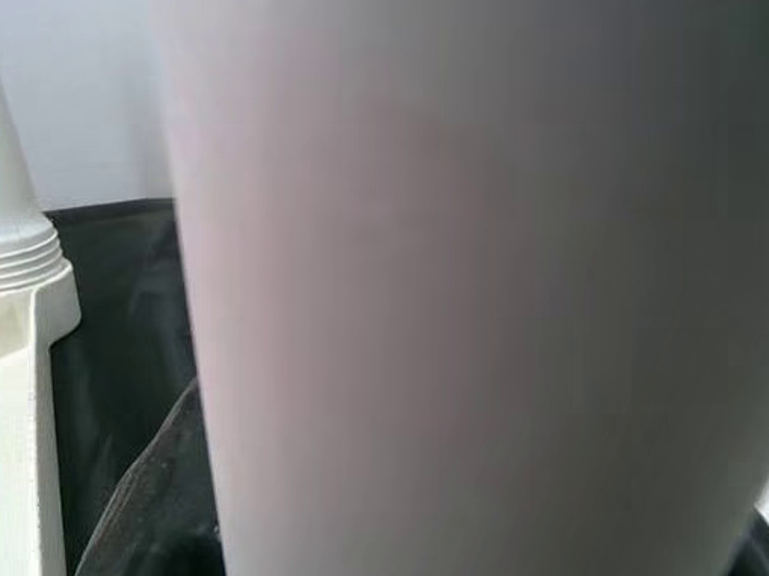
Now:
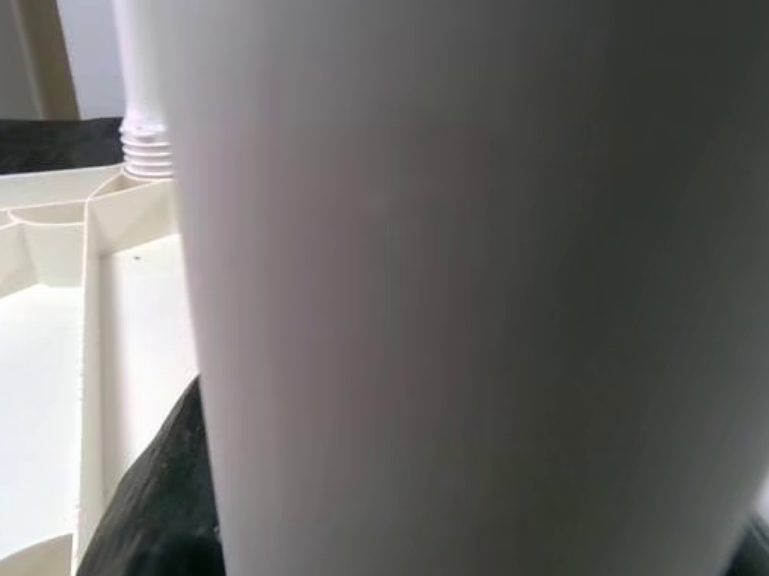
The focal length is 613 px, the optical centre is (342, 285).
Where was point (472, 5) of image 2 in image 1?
out of view
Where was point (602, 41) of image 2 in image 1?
out of view
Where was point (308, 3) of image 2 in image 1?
out of view
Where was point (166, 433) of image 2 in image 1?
on the gripper
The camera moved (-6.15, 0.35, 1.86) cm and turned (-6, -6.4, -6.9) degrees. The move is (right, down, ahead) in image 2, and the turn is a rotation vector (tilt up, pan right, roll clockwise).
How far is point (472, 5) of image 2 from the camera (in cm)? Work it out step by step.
Same point in image 1: out of view, so can't triangulate
Depth ≈ 4.3 cm
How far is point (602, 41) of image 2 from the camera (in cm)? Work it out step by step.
Same point in image 1: out of view, so can't triangulate
Depth ≈ 4.3 cm
